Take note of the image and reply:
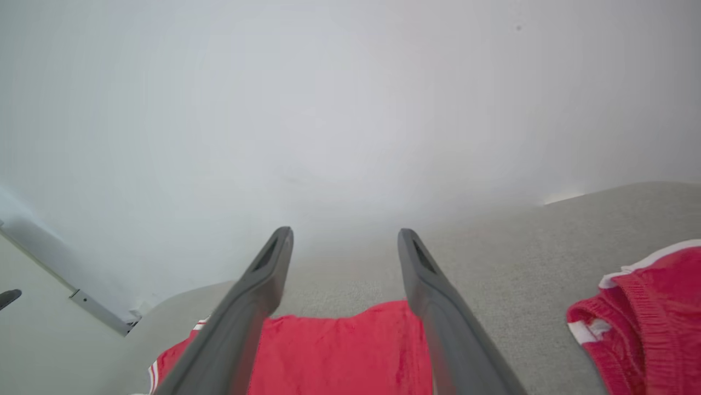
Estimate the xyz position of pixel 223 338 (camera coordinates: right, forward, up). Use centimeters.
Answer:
(-3.2, 6.7, -3.0)

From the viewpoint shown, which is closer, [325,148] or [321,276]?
[321,276]

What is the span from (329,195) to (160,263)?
2.454ft

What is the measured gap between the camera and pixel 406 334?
28.7cm

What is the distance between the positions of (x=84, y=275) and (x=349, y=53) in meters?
1.435

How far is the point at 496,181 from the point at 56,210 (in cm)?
137.8

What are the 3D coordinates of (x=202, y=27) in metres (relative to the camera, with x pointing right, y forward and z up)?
(-0.297, 0.533, 0.383)

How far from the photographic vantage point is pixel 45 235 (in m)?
0.987

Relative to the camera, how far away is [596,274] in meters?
0.264

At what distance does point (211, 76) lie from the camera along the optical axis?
0.584m

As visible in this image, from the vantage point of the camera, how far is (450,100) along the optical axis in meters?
0.528

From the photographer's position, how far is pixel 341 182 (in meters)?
0.670

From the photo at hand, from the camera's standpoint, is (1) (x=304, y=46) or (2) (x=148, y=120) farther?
(2) (x=148, y=120)

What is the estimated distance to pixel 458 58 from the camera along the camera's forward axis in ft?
1.603

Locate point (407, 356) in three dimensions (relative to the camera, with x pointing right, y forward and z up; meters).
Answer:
(0.057, 0.269, -0.138)

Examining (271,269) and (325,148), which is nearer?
(271,269)

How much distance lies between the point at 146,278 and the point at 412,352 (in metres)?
1.201

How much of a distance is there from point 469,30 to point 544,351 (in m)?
0.502

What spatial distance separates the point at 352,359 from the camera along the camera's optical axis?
0.286 m

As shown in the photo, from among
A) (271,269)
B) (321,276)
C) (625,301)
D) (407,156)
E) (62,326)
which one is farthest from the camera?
(62,326)

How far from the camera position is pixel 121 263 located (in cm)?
104.0

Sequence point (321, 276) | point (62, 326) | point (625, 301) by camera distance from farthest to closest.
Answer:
point (62, 326) > point (321, 276) > point (625, 301)

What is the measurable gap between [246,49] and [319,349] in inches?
22.53
